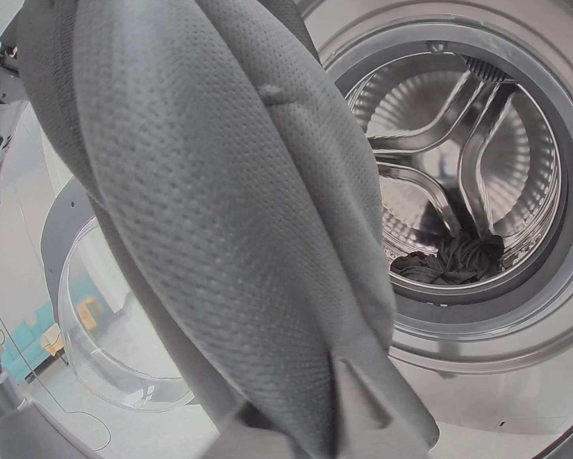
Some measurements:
distance camera pixel x=487, y=269
1) 140 millimeters
2) 255 millimeters
3) 464 millimeters
Answer:
2
distance camera the drum @ x=467, y=171
1) 1084 millimeters
2) 152 millimeters
3) 293 millimeters
4) 563 millimeters
Answer:
3
distance camera pixel x=475, y=129
1) 257 millimeters
2) 153 millimeters
3) 431 millimeters
Answer:
1
